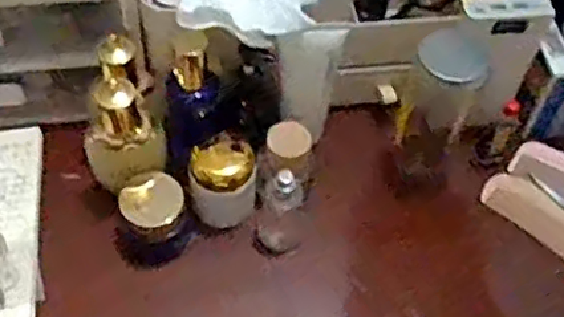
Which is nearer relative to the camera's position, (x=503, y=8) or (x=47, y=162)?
(x=503, y=8)

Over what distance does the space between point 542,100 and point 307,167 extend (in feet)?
0.738

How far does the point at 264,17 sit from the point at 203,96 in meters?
0.101

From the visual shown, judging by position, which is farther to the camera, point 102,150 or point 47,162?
point 47,162

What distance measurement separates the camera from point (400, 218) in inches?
26.15

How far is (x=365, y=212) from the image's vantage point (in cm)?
66.6

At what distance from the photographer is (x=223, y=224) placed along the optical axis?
658 millimetres

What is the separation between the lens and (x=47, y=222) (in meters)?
0.656

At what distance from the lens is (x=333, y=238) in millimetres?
659

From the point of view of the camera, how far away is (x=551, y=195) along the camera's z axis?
697 millimetres

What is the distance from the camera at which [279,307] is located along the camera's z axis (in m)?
0.640

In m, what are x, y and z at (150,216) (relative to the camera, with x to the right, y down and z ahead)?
(-0.123, 0.054, 0.709)

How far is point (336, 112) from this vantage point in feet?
2.316

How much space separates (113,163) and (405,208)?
10.07 inches

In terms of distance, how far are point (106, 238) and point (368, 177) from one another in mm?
234

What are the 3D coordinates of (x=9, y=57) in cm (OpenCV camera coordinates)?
(-23.6, -8.7, 64.4)

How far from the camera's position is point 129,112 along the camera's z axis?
59.4cm

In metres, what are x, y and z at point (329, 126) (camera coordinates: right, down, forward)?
(0.044, -0.030, 0.690)

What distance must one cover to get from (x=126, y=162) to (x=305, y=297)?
7.49 inches

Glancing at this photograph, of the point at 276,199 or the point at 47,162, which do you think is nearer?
the point at 276,199

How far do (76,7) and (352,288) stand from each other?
0.329 m
